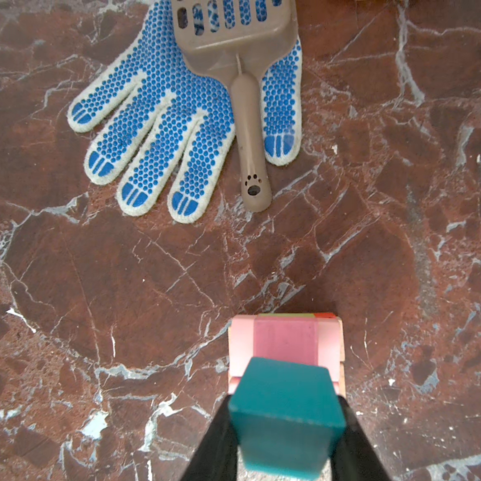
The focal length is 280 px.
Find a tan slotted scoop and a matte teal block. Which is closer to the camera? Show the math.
Tan slotted scoop: at (231, 47), depth: about 18.9 cm
Matte teal block: at (284, 407), depth: about 7.9 cm
Depths: 7.9 < 18.9
Answer: matte teal block
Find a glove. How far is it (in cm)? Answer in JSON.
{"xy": [174, 107], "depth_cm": 20.7}
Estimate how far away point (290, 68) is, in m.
0.20
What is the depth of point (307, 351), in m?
0.12
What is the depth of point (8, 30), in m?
0.23
